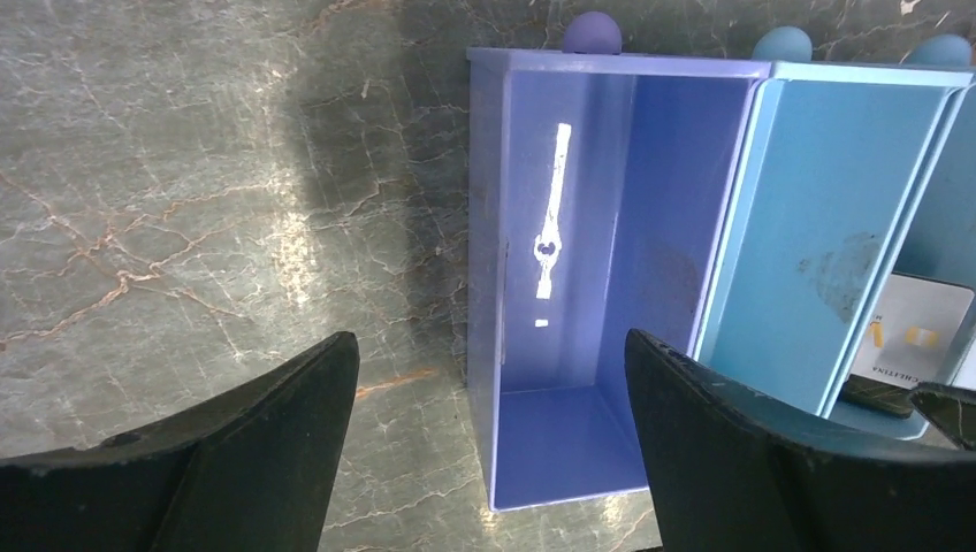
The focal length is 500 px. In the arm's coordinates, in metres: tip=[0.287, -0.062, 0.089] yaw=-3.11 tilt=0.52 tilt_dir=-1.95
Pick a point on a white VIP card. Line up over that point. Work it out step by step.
White VIP card: pixel (923, 305)
Spot straight below the gripper: (450, 249)
Gap right in the image ≈ 0.206 m
Gap up in the image ≈ -0.026 m
Image right, in the arm's axes = (cos(yaw), sin(yaw)) = (cos(-3.11), sin(-3.11)) = (-1.000, -0.032)
Image up, in the arm's axes = (-sin(yaw), cos(yaw)) = (0.032, -1.000)
Move = gap right × image right + gap up × image up = 0.206 × (-1.000, -0.032) + (-0.026) × (0.032, -1.000) = (-0.207, 0.019) m
Target = tip + move = (0.287, -0.062) + (-0.207, 0.019) = (0.080, -0.043) m
Length of the move = √((-0.207)² + 0.019²) = 0.208 m
Lined up before the move (within 0.02 m)? 0.208 ≥ 0.02, so no
